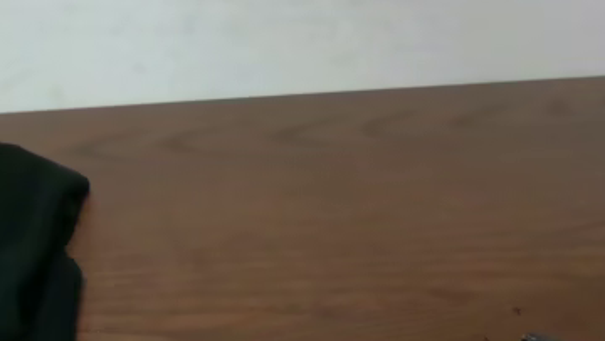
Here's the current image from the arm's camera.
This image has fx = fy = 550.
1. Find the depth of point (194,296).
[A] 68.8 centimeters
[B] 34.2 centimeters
[B] 34.2 centimeters
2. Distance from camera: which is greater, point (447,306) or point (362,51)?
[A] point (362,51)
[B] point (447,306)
[A] point (362,51)
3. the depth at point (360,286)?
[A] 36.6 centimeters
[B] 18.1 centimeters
[A] 36.6 centimeters
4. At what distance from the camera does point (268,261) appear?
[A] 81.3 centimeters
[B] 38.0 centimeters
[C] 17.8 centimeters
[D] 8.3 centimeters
[B] 38.0 centimeters
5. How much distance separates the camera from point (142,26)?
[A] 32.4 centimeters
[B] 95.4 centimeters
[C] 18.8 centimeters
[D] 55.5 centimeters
[D] 55.5 centimeters
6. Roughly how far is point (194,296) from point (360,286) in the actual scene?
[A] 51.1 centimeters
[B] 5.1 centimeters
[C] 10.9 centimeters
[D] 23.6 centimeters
[C] 10.9 centimeters
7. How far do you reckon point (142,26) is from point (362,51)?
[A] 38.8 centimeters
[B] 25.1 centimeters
[B] 25.1 centimeters
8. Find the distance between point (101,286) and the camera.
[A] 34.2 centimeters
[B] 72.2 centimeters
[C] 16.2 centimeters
[A] 34.2 centimeters
